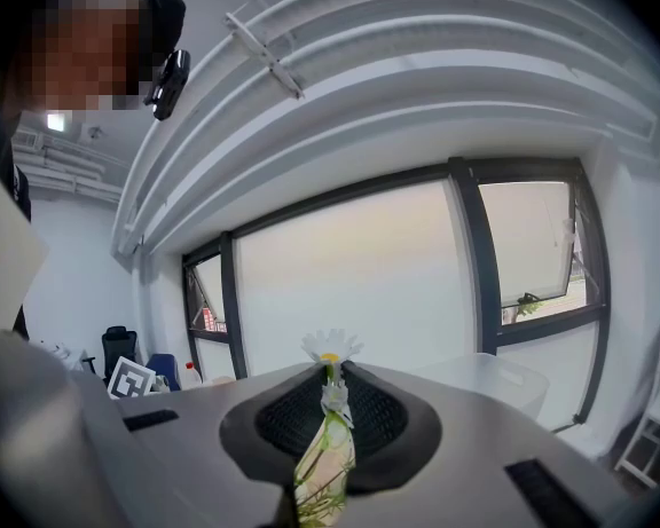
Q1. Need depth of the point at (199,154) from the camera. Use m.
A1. 0.702 meters.

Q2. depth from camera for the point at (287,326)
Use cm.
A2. 107.5 centimeters.

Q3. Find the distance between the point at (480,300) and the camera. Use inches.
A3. 23.1 inches.

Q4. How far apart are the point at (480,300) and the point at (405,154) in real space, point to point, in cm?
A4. 72.5 centimeters.

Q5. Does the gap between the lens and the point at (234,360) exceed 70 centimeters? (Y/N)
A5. Y.

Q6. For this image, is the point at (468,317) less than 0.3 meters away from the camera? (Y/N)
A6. N.

